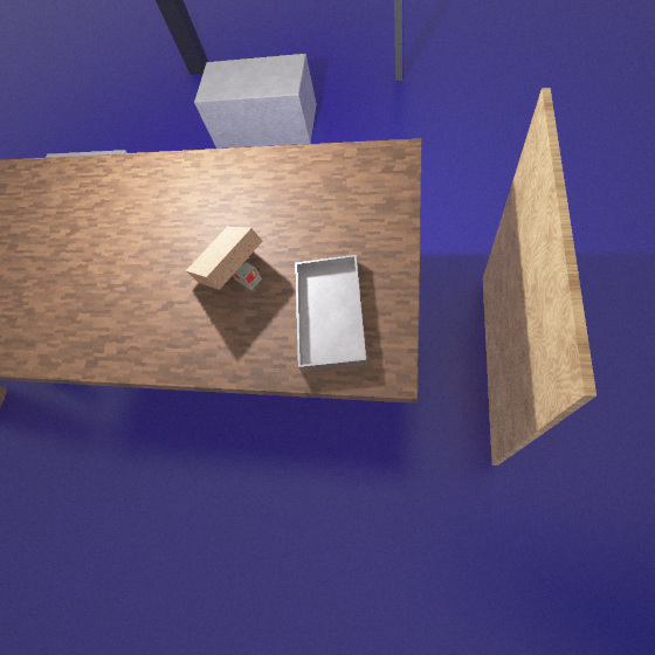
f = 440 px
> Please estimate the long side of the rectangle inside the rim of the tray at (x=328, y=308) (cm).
27.6
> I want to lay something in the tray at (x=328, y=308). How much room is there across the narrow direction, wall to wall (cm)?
14.8
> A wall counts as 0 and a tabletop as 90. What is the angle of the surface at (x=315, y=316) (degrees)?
90
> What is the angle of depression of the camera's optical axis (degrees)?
64
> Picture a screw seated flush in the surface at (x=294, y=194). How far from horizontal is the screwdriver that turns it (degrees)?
90
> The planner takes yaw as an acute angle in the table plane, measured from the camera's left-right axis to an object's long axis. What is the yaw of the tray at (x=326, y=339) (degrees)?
87
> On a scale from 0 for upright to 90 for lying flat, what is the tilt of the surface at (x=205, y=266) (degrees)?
58
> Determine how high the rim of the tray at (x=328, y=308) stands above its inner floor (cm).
2.8
